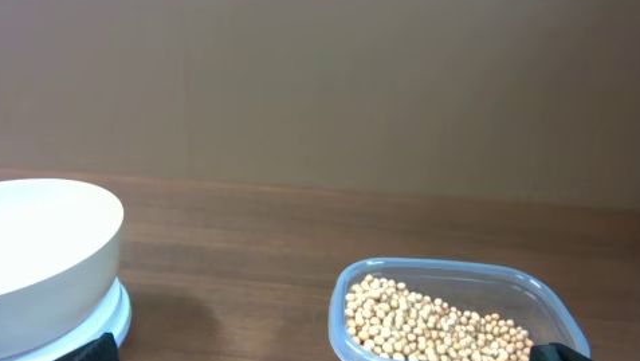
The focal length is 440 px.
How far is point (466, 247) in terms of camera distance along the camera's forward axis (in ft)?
1.642

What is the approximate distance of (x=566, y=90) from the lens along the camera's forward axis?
56.2cm

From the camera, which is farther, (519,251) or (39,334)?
(519,251)

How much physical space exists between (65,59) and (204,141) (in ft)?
0.682

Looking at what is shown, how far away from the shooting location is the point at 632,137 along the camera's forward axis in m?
0.578

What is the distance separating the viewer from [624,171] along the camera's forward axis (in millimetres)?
597

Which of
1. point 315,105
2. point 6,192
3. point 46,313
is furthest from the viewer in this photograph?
point 315,105

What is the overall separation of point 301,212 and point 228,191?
0.119m

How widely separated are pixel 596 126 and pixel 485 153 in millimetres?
148

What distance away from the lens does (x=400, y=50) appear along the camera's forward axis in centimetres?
55.7

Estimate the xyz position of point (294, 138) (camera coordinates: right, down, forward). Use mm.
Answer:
(-35, -57, 613)

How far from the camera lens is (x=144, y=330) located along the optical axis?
35.6cm

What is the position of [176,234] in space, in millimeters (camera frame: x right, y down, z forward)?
(-166, 62, 504)

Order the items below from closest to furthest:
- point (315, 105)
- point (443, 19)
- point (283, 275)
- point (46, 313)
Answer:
point (46, 313), point (283, 275), point (443, 19), point (315, 105)

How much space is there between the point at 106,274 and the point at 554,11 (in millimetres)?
557

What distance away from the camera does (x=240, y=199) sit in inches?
23.38

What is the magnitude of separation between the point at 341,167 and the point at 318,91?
0.111 metres

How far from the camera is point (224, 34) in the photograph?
1.852ft

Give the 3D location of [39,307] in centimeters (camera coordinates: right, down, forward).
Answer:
(-16.6, 7.6, 25.5)

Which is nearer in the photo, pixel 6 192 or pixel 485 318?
pixel 485 318

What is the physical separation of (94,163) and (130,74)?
0.152 m

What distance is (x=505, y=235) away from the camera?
0.532 metres

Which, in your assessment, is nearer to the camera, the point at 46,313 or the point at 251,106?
the point at 46,313
